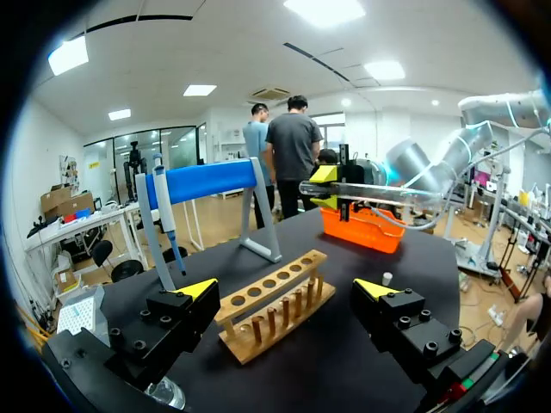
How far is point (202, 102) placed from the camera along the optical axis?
3598 mm

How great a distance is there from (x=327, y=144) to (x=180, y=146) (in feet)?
15.84

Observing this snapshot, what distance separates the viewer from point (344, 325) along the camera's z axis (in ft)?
0.89

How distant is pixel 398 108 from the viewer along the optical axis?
3616mm

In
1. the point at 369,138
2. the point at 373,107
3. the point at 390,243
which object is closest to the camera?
the point at 390,243

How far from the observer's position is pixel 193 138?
5.05 meters

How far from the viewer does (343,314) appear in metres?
0.30

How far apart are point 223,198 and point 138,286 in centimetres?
439.3

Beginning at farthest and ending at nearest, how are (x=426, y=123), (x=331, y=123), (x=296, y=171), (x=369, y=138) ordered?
(x=331, y=123) → (x=369, y=138) → (x=426, y=123) → (x=296, y=171)

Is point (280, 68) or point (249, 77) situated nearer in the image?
point (280, 68)

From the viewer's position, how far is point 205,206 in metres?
3.91

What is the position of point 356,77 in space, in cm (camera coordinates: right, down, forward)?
(136.8, -262.0, 254.4)

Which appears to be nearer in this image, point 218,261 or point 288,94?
point 218,261

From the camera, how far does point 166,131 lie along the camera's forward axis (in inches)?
170.80

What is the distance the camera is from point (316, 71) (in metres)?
2.48

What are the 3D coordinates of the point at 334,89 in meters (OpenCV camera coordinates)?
(1.113, -2.841, 3.281)

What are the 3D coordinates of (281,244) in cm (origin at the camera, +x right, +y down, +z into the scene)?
(-1.2, 9.4, 58.0)

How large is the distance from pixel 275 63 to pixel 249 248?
3.02 m

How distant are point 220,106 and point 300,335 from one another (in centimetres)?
530.2

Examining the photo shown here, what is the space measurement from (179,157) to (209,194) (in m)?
5.85

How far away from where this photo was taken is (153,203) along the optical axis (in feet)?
0.90

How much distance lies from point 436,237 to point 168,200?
873 millimetres

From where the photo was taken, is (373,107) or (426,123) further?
(373,107)
